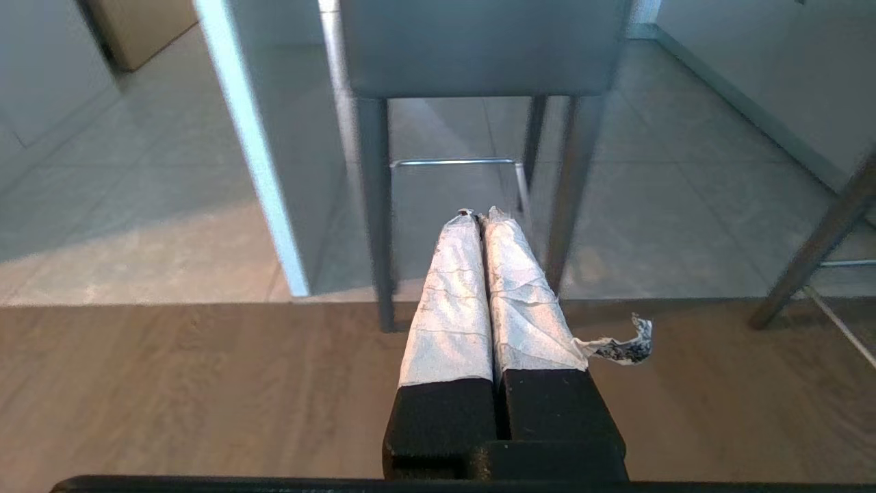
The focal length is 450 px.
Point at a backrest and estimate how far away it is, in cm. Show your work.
Position in the image: (433, 48)
Edges: (344, 48), (619, 48)
Apparent span = 619 - 344 = 275 px
Real span: about 36.0 cm
Distance from the camera = focal length * real span / apparent span = 450 * 36.0 / 275 = 58.9 cm
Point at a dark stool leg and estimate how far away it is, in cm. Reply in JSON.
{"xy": [372, 115], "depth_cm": 64.4}
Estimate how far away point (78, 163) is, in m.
1.465
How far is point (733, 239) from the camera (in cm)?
120.4
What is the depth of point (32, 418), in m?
0.827
